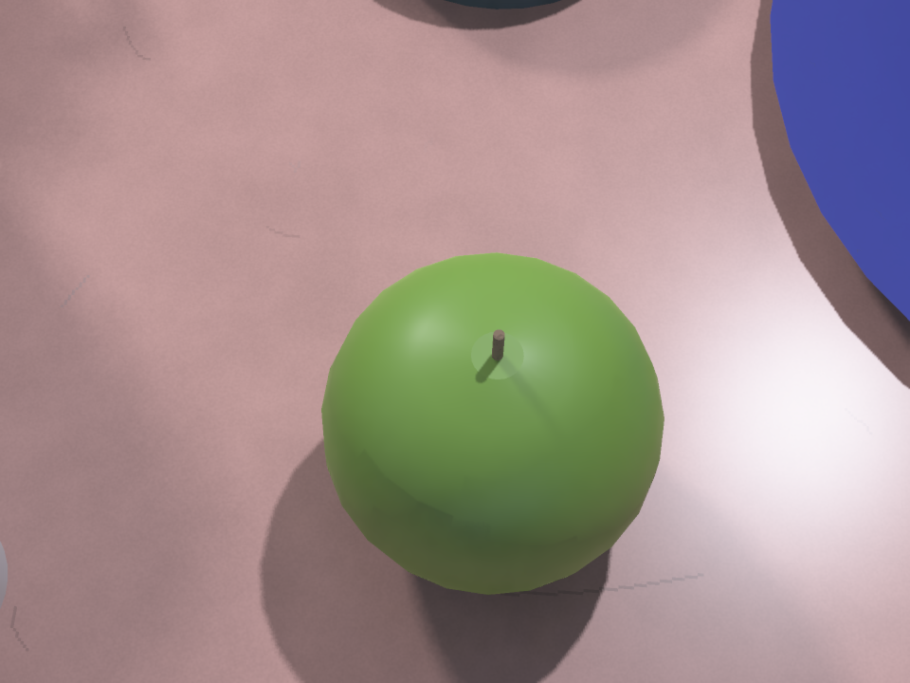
1. From where this photo was taken, how far away is the spot at (838, 199)? Answer in cm. Number only.
47.5
2. For this image, determine the depth of the spot at (77, 581). Answer in cm. Number only.
44.2
3. Estimate the distance that separates the spot at (628, 544) and the spot at (546, 346). Answer in cm. Number only.
7.9
4. Tell me which of the spot at (660, 647) and the spot at (354, 41) sits nearer to the lens.
spot at (660, 647)
